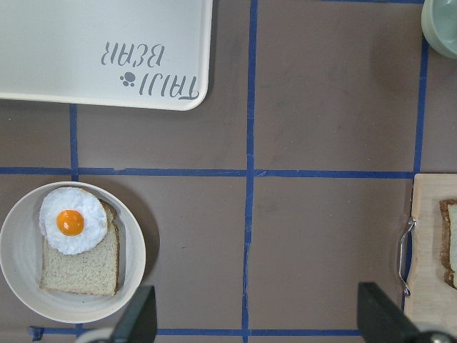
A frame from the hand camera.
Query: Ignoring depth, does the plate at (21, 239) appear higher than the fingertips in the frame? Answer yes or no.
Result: Yes.
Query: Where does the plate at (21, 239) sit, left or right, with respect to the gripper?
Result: Pretty sure it's left.
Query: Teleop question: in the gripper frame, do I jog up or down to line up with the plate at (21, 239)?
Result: You'd move down.
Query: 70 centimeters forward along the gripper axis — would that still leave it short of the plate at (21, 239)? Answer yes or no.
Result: no
